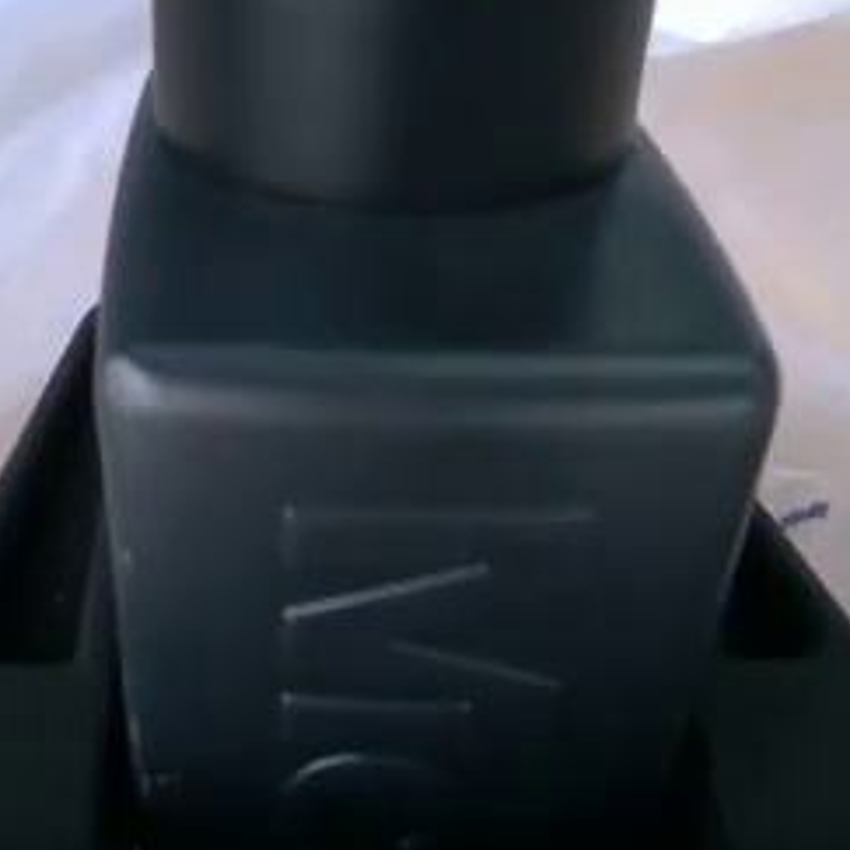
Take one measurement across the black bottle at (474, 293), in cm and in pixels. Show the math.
Physical size ≈ 3.6 cm
Endpoints: (106, 293), (743, 293)
Size in the image = 743 - 106 = 637 px
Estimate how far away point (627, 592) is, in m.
0.063
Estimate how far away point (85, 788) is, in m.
0.069
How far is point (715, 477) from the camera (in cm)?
6.0
